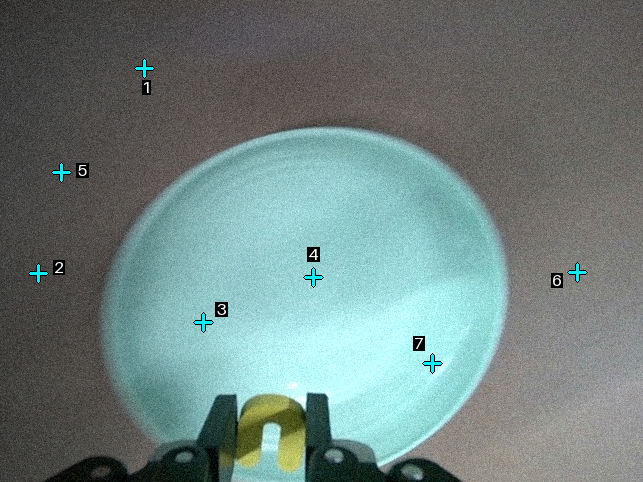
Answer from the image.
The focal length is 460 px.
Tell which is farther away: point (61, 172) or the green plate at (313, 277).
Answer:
Ranking point (61, 172) and the green plate at (313, 277) by depth, the farther comes out as the green plate at (313, 277).
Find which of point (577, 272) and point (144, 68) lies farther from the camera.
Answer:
Of point (577, 272) and point (144, 68), the one sitting further away is point (577, 272).
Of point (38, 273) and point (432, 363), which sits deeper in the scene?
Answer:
As for point (38, 273) and point (432, 363), the farther away is point (432, 363).
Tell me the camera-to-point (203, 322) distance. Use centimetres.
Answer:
Seen from the camera, point (203, 322) lies at a depth of 24 centimeters.
